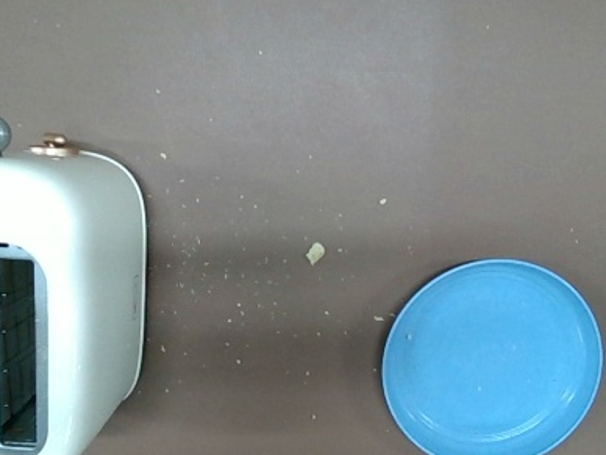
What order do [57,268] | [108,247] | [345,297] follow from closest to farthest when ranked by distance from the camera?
1. [57,268]
2. [108,247]
3. [345,297]

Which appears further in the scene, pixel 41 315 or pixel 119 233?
pixel 119 233

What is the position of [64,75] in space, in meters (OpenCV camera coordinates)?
(-0.202, -0.128, 0.518)

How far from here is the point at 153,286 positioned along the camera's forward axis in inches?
21.39

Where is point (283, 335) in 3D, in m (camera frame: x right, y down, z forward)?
(-0.018, 0.099, 0.551)

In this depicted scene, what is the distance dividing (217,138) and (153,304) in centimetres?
15.9

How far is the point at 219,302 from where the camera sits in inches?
21.49

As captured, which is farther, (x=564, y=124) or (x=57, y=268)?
(x=564, y=124)

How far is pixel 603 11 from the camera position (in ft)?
1.69

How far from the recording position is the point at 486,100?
52.5cm

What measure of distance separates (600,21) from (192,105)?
0.35 metres

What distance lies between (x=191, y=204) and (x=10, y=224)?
182mm

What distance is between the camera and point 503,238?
54.1 cm

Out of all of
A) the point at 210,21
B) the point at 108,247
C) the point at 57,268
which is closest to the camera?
the point at 57,268

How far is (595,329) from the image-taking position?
1.739 feet

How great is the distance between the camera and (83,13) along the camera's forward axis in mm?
511

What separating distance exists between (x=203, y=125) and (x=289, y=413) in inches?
10.78

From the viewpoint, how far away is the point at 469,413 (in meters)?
0.56

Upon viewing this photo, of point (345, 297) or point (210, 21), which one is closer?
point (210, 21)

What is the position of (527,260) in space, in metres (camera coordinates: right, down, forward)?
(0.202, 0.030, 0.544)

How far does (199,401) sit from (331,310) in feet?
0.50

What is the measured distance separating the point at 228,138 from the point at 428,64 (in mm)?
182

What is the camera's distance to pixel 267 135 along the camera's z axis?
52.6 cm
